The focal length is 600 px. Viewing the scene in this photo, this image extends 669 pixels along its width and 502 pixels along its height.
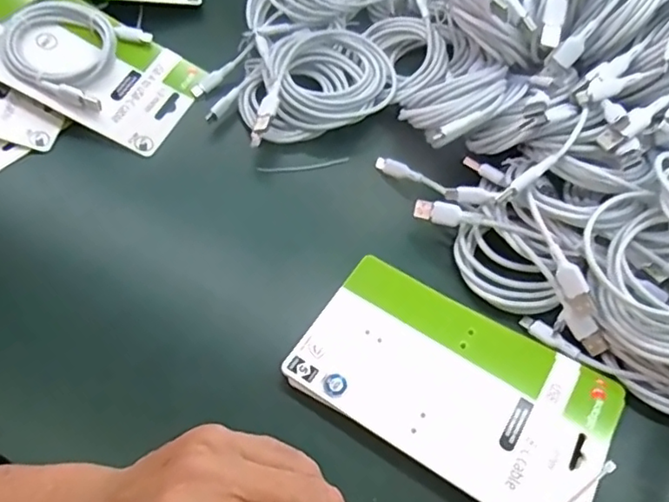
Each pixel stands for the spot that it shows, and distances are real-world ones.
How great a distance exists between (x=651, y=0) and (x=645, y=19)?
1.1cm

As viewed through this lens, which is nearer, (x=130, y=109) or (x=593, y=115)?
(x=593, y=115)

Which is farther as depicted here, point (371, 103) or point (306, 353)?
point (371, 103)

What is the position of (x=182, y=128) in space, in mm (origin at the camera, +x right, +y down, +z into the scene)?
(-118, -95, 467)

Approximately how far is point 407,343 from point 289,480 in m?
0.16

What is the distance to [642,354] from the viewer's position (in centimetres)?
34.8

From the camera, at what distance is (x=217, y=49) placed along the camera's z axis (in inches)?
21.30

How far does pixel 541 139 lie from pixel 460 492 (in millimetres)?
224

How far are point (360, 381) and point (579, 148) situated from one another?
0.661ft

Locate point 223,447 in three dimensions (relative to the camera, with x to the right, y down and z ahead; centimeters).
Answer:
(-4.1, 7.3, 22.3)

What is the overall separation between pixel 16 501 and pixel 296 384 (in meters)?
0.16

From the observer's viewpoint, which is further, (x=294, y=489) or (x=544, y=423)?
(x=544, y=423)

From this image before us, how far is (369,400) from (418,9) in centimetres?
32.0

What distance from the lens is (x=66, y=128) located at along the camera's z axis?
1.494 ft

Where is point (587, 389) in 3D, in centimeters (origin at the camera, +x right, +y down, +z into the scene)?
(14.9, 8.2, 35.4)

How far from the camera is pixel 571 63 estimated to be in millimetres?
405

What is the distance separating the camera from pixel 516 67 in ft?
1.44

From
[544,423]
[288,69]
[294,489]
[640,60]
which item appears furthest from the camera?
[288,69]

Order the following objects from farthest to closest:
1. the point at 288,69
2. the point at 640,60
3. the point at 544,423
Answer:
1. the point at 288,69
2. the point at 640,60
3. the point at 544,423

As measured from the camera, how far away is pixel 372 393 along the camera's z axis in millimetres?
351

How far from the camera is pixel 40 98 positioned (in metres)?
0.45

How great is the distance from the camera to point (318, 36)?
46.5cm

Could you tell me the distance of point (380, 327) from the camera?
37.3 centimetres
